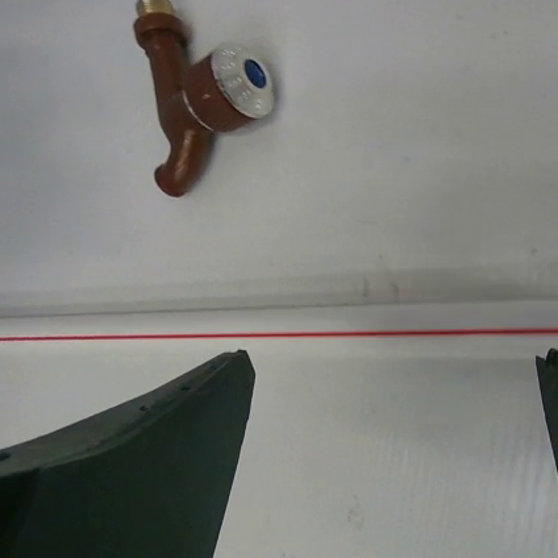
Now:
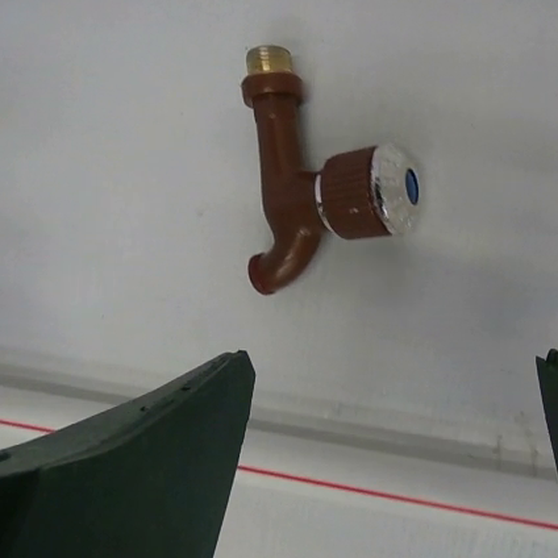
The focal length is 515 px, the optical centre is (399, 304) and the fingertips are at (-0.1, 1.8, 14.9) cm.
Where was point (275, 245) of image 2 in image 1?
[171, 153]
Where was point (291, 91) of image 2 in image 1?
[169, 27]
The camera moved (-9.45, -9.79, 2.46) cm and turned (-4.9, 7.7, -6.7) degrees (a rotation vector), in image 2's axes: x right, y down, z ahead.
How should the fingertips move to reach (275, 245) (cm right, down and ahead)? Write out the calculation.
Same point in image 1: (171, 153)
Lens distortion: small
With the camera's turn undone = (171, 153) rotated by (4.9, -7.7, 6.7) degrees = (98, 58)
Disparity in y = 58 - 245 = -187 px
Pixels from centre = 58 - 304 = -246 px
Depth = (focal length × move down - pixels from centre × move ahead) / disparity = (515 × (-9.79) - (-246) × 2.46) / (-187) = (-5041.85 - (-605.16)) / (-187) = -4436.69 / (-187) = 23.7 cm
Right of the camera = (x - centre x) × depth / focal length = (275 - 399) × 23.7 / 515 = -5.7 cm
Down from the camera = (y - centre y) × depth / focal length = (245 - 304) × 23.7 / 515 = -2.7 cm
From the fingertips = (right, down, depth) - fingertips = (-5.7, -2.7, 23.7) - (-0.1, 1.8, 14.9) = (-5.6, -4.5, 8.8) cm
Between the fingers? no
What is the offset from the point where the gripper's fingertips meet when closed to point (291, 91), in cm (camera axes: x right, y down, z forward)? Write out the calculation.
Same point in image 1: (169, 27)
Lens distortion: small
With the camera's turn undone = (169, 27) rotated by (4.9, -7.7, 6.7) degrees = (106, -89)
Disparity in x = 106 - 291 = -185 px
Pixels from centre = 106 - 399 = -293 px
Depth = (focal length × move right - pixels from centre × move ahead) / disparity = (515 × (-9.45) - (-293) × 2.46) / (-185) = (-4866.75 - (-720.78)) / (-185) = -4145.97 / (-185) = 22.4 cm
Right of the camera = (x - centre x) × depth / focal length = (291 - 399) × 22.4 / 515 = -4.7 cm
Down from the camera = (y - centre y) × depth / focal length = (91 - 304) × 22.4 / 515 = -9.3 cm
From the fingertips = (right, down, depth) - fingertips = (-4.7, -9.3, 22.4) - (-0.1, 1.8, 14.9) = (-4.6, -11.1, 7.5) cm
Between the fingers? no
